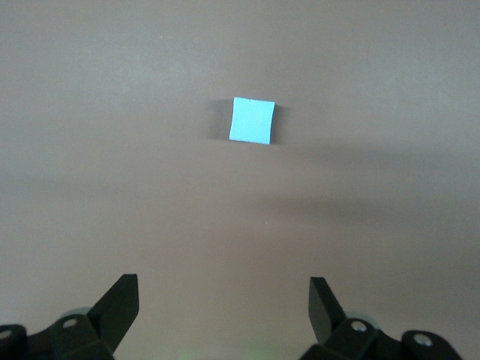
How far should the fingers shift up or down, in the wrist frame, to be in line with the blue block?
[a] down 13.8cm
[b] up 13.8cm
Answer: [b]
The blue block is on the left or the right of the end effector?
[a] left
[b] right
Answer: [b]
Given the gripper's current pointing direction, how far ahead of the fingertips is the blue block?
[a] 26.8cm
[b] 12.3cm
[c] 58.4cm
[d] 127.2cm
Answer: [a]
